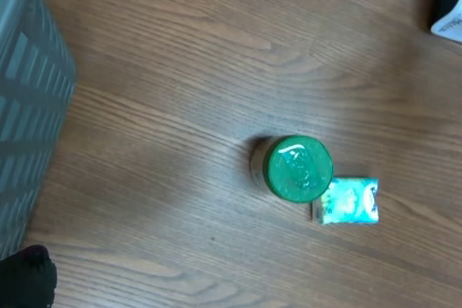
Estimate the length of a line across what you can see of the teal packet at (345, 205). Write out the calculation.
Real size: about 5.0 cm
Endpoints: (345, 178), (345, 223)
Size in pixels = 223 - 178 = 45 px
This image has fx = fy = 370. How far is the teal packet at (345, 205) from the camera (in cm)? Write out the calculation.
Depth = focal length * real size / size in pixels = 370 * 5.0 / 45 = 41.1 cm
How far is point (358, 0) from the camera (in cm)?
46.0
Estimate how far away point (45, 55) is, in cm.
24.9
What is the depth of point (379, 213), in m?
0.455
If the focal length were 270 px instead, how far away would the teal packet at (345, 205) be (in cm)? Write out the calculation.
Depth = focal length * real size / size in pixels = 270 * 5.0 / 45 = 30.0 cm
